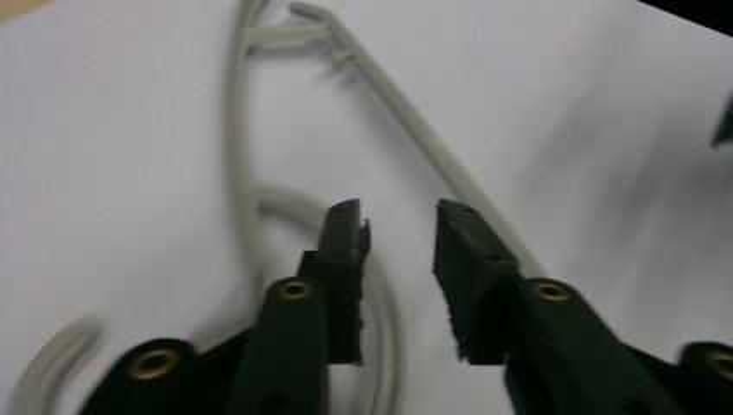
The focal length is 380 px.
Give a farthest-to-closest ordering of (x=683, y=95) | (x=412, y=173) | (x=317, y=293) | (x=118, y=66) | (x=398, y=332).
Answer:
(x=683, y=95)
(x=118, y=66)
(x=412, y=173)
(x=398, y=332)
(x=317, y=293)

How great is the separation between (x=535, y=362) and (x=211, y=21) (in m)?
0.26

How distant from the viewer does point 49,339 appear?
0.14m

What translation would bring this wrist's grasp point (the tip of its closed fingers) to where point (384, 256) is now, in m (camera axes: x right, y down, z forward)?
(-0.002, 0.016, 0.055)

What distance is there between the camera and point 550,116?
0.717 feet

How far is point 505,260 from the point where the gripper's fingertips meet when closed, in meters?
0.04

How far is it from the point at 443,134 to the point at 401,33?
0.09 m

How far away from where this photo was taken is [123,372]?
0.198 ft

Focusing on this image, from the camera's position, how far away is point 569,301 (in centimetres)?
6.9

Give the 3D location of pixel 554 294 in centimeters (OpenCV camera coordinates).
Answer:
(3.7, 1.7, 7.2)

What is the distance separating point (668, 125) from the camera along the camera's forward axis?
22.3 centimetres

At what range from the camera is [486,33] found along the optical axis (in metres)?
0.25

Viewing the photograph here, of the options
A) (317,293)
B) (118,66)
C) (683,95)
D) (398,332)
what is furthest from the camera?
(683,95)

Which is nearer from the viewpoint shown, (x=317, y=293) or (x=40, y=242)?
(x=317, y=293)

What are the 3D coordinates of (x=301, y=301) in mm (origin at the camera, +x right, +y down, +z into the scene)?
(-12, 18, 72)

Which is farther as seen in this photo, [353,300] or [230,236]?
[230,236]

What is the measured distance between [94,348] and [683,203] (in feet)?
0.92

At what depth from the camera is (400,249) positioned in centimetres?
16.9

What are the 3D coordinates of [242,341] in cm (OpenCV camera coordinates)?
(-2.4, 2.6, 7.3)

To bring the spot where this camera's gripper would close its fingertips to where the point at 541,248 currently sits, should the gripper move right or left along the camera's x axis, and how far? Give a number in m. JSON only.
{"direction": "right", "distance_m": 0.073}

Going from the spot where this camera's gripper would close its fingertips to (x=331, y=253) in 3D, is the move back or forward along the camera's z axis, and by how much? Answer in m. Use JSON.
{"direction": "back", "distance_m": 0.029}

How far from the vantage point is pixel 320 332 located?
64 mm

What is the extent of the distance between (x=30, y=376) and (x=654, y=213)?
11.05 inches

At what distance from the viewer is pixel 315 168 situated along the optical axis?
18.8 centimetres

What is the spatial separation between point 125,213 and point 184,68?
9.6cm

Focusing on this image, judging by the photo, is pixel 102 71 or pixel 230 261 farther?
pixel 102 71

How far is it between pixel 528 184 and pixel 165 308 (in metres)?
0.18
